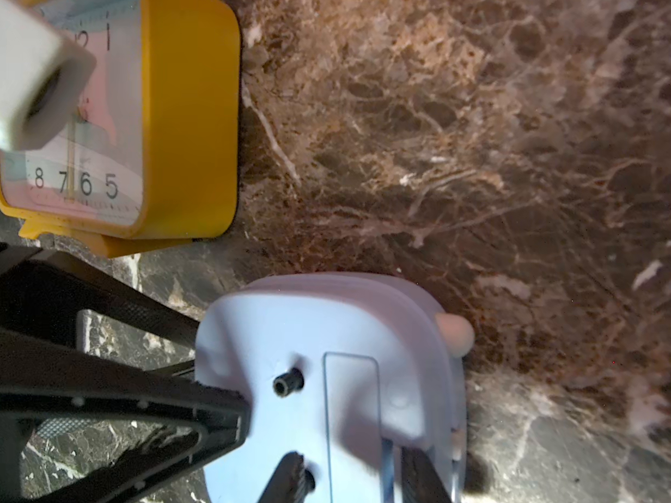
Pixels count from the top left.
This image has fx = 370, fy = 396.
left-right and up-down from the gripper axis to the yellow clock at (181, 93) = left: 6.5 cm, up: 7.8 cm
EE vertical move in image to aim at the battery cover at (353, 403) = up
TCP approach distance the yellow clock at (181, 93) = 8.7 cm
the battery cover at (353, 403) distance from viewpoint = 10.0 cm
